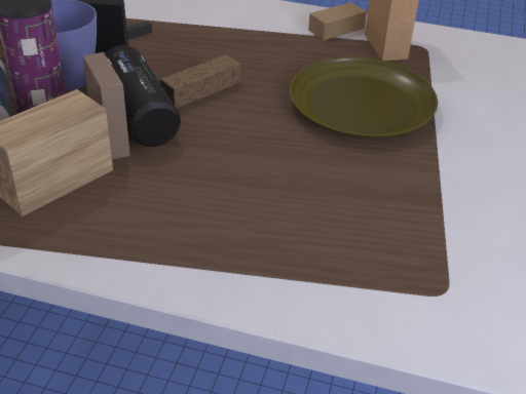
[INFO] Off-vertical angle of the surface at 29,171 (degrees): 0 deg
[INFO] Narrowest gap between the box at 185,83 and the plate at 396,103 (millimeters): 61 mm
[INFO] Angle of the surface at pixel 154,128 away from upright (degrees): 0 deg
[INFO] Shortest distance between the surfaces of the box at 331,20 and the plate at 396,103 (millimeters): 72 mm
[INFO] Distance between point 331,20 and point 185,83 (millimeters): 243 mm
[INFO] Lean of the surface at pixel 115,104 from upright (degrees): 0 deg
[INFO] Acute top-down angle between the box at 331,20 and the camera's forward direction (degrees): 55 deg
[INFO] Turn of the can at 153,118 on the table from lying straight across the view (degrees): 66 deg
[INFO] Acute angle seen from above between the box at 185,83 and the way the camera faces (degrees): 48 deg
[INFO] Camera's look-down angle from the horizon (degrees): 40 deg
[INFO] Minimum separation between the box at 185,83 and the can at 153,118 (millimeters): 6 mm
